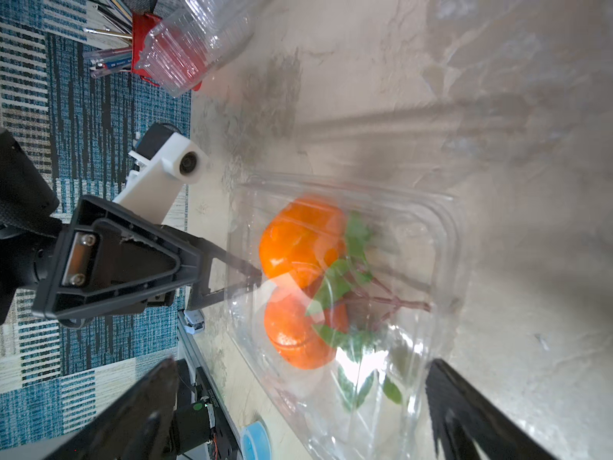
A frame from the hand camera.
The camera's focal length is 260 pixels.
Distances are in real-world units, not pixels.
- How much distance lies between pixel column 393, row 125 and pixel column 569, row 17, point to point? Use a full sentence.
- The vector from pixel column 393, row 125 to pixel column 569, row 17 has a length of 87 millimetres.
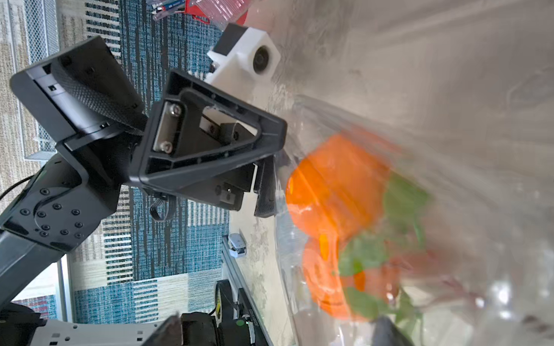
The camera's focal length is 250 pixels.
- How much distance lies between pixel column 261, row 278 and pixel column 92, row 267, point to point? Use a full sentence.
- The vector from pixel column 261, row 278 to pixel column 92, row 267 has a length of 488 millimetres.
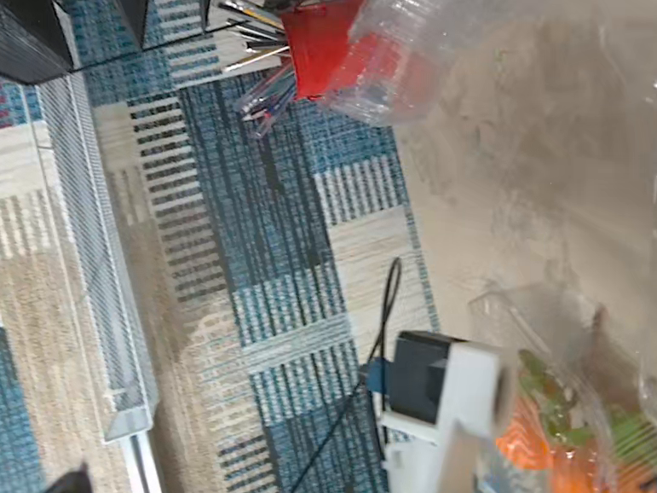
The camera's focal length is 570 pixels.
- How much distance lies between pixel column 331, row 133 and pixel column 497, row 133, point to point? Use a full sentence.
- The vector from pixel column 331, row 133 to pixel column 497, row 133 has a length of 357 millimetres.
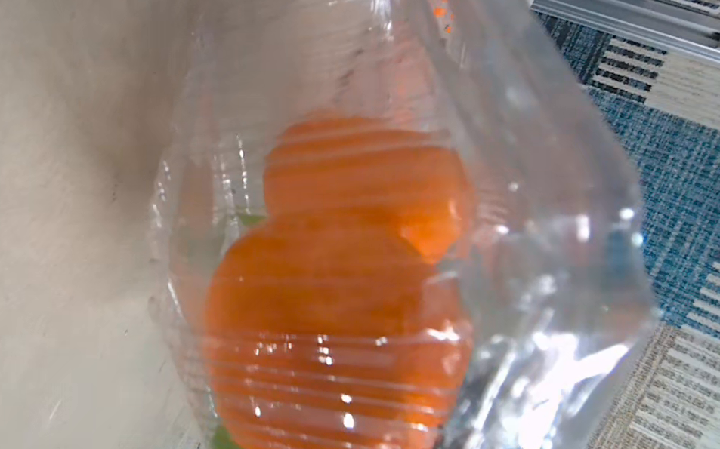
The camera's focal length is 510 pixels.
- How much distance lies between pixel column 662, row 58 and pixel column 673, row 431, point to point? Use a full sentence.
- The vector from pixel column 662, row 58 to pixel column 673, row 431 has a length of 408 millimetres.
